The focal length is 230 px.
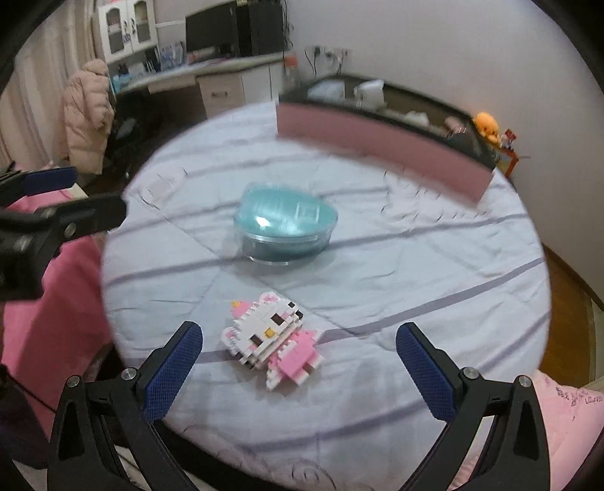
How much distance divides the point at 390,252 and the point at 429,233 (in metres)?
0.048

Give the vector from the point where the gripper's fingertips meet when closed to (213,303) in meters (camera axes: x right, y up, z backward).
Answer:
(-0.056, 0.007, -0.013)

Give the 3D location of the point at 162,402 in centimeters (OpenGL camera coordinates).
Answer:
(-4.9, -5.2, -6.3)

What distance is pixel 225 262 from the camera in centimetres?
16.1

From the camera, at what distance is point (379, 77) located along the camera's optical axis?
3.178ft

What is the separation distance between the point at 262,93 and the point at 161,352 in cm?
134.2

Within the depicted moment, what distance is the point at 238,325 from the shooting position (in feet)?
0.374

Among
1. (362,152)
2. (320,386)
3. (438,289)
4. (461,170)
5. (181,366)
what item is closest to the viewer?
(181,366)

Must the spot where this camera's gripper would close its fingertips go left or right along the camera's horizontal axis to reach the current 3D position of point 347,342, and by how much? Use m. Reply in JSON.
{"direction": "right", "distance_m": 0.028}

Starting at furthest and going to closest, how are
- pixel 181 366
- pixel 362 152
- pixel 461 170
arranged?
pixel 362 152, pixel 461 170, pixel 181 366

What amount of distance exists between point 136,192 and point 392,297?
280 millimetres

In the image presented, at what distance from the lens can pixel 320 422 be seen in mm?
101

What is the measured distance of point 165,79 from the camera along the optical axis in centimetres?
93.1

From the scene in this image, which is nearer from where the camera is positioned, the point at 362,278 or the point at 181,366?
the point at 181,366

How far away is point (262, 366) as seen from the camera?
107 mm

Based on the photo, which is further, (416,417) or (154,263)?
(154,263)

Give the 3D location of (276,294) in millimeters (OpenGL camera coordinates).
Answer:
(-14, -23, -147)

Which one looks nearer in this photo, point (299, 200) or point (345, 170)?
point (299, 200)

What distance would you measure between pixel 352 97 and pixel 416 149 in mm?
261

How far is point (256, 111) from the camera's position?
0.337 metres

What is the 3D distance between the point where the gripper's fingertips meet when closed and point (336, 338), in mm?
24

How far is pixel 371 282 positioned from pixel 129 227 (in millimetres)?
222

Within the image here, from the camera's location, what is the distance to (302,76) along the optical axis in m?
1.142

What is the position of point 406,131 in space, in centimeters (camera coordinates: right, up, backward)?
(11.8, 13.9, -20.6)

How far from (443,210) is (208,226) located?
0.219 m

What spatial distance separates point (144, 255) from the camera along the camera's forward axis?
6.48 inches

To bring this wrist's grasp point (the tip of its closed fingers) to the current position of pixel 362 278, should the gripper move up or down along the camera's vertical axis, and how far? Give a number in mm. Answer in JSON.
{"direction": "up", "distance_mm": 23}
